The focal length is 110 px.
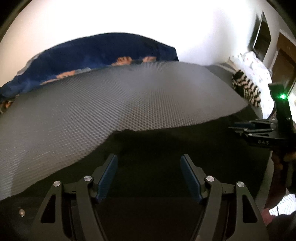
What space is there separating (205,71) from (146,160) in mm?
533

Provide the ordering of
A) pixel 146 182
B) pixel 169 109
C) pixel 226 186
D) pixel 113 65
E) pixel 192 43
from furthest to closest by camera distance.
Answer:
pixel 192 43 > pixel 113 65 > pixel 169 109 > pixel 146 182 > pixel 226 186

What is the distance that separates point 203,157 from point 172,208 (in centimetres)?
10.2

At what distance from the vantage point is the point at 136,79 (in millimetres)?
294

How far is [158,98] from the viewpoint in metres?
0.261

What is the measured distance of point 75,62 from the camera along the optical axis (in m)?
0.237

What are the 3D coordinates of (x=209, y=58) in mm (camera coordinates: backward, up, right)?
(-588, 445, 423)

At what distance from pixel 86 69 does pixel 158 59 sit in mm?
262

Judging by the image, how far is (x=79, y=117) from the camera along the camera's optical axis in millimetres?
191

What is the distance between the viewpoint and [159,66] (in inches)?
14.79

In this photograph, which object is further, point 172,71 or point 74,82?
point 172,71

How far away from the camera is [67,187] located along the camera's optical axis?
0.062 meters

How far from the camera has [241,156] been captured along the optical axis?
7.07 inches

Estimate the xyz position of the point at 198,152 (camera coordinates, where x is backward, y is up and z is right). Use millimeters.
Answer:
(-179, -47, 88)

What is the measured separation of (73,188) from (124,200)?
0.243ft

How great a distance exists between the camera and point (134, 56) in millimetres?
321
